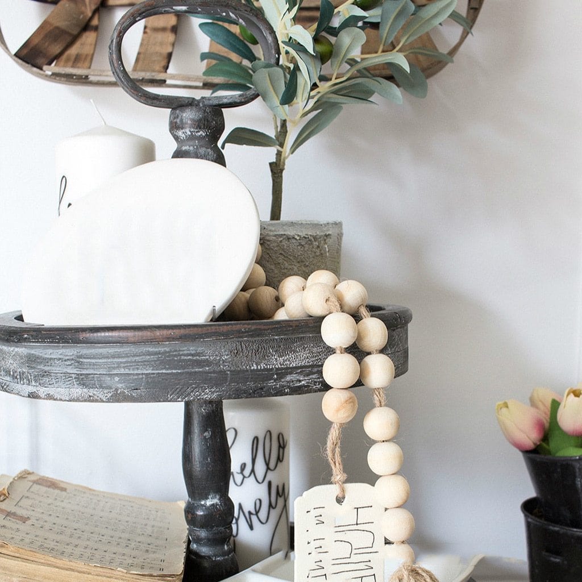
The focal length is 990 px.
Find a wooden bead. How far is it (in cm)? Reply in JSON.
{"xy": [341, 370], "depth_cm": 62.6}
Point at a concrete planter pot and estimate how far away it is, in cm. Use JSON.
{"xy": [299, 248], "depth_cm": 80.9}
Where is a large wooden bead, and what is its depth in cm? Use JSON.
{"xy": [339, 405], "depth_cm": 62.8}
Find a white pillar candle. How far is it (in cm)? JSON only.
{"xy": [259, 476], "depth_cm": 87.7}
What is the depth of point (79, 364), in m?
0.615
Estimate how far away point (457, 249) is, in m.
1.135
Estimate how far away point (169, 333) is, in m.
0.612
